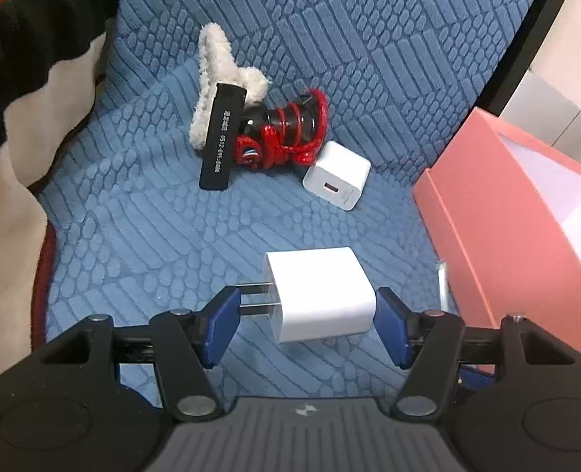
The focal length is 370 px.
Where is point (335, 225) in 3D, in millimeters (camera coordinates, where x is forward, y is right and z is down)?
(321, 38, -9)

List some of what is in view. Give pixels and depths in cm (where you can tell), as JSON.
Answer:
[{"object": "black bar", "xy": [221, 137], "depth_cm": 27.7}, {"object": "fluffy grey clip", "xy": [221, 78]}, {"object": "white plug charger", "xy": [319, 293], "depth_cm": 15.2}]

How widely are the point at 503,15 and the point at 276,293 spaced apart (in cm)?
32.2

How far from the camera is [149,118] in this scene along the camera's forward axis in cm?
30.1

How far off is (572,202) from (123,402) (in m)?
0.590

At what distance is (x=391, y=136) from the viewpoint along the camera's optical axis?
1.194ft

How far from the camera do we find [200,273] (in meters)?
0.244

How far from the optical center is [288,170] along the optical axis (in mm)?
347

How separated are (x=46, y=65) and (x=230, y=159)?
0.160 m

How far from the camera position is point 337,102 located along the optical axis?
1.127 ft

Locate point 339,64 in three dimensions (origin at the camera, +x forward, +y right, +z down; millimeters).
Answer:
(317, 44, -157)

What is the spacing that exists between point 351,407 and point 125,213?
0.232m

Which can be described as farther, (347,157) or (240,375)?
(347,157)

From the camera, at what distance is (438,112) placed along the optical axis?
1.122 feet

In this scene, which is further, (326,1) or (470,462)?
(326,1)

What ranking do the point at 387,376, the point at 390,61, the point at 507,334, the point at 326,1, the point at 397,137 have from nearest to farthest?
1. the point at 507,334
2. the point at 387,376
3. the point at 326,1
4. the point at 390,61
5. the point at 397,137

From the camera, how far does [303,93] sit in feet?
1.114

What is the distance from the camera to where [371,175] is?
387 mm
